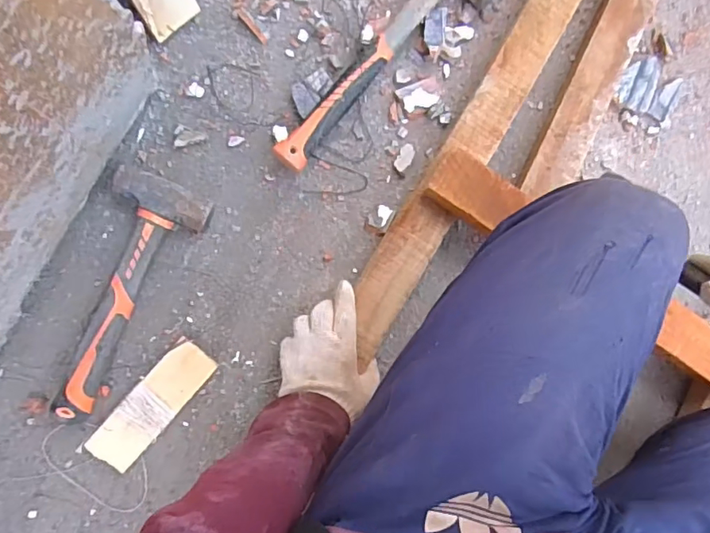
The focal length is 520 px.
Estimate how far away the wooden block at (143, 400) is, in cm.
60.0
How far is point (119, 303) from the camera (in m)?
0.551
